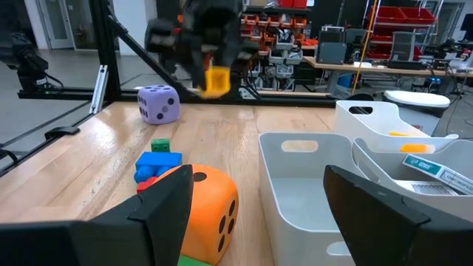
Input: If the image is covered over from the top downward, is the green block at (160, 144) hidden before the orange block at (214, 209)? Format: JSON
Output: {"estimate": "yes"}
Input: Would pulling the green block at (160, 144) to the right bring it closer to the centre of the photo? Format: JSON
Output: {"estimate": "yes"}
